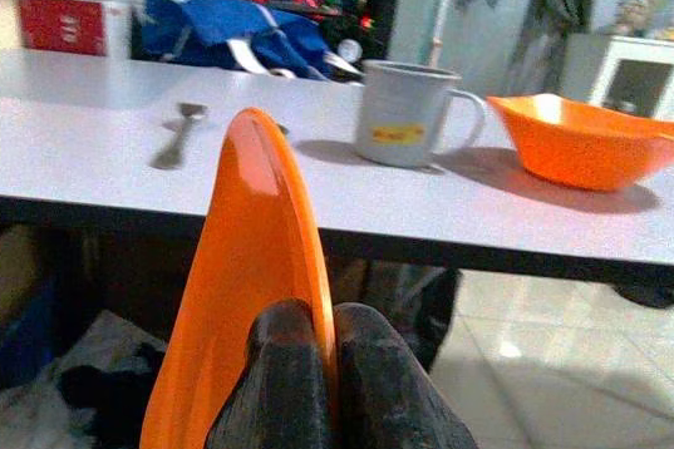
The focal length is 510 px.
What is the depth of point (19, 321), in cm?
89.4
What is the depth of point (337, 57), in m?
1.06
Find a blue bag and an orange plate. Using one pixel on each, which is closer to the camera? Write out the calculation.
Blue bag: pixel (188, 26), depth ≈ 96.3 cm
Orange plate: pixel (635, 142), depth ≈ 39.7 cm
Depths: 39.7 < 96.3
Answer: orange plate
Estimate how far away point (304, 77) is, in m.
1.01
